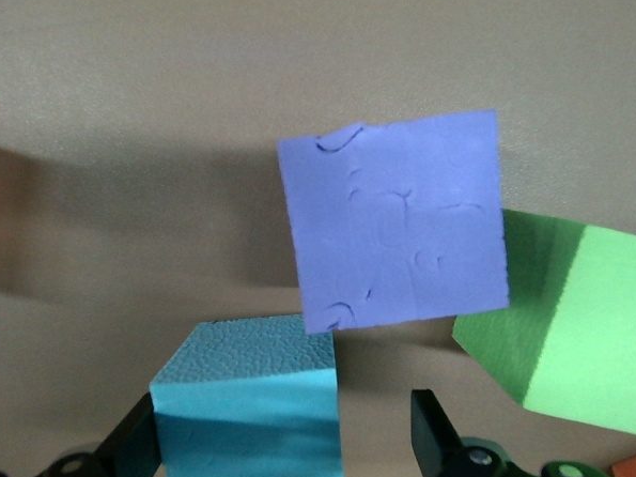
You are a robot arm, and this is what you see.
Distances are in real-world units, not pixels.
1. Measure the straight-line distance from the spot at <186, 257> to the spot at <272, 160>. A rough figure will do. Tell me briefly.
I get 6 centimeters.
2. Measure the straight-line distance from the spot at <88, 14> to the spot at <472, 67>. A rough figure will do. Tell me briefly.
I get 16 centimeters.
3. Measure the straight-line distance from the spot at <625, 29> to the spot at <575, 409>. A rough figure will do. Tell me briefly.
I get 15 centimeters.
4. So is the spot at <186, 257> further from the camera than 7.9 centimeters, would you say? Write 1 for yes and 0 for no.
1
